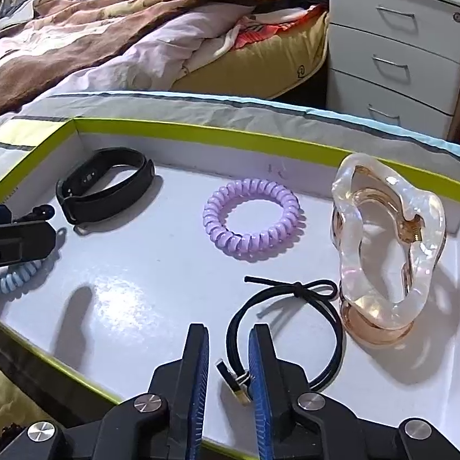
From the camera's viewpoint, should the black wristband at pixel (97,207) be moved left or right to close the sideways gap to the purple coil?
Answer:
Right
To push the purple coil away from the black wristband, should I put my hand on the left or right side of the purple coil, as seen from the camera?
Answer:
Left
